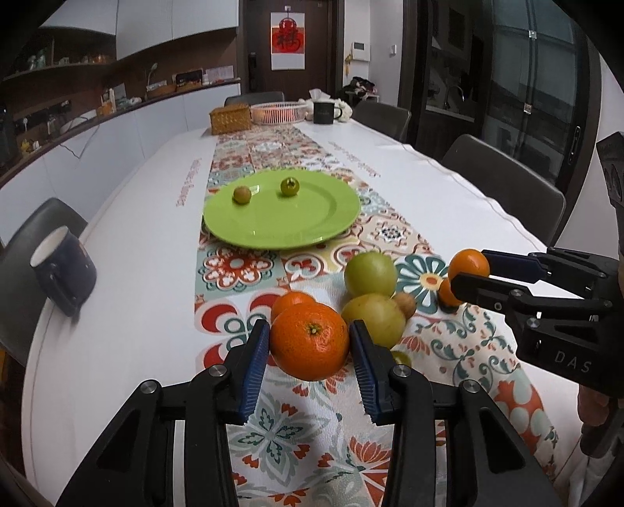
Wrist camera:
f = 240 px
From this vantage point, how far off is the spot at pixel (133, 201)?
=> Roughly 0.397 m.
What depth does the camera see the spot at pixel (270, 381) at?
=> Roughly 0.167 m.
Along the viewing direction, how far away is the spot at pixel (420, 78)?
=> Roughly 1.346 m.
Quick one: depth of the spot at pixel (328, 121)?
=> Roughly 0.838 m.
For my depth test, please say which of the spot at pixel (254, 311) and the spot at pixel (327, 368) is the farther object.
=> The spot at pixel (254, 311).
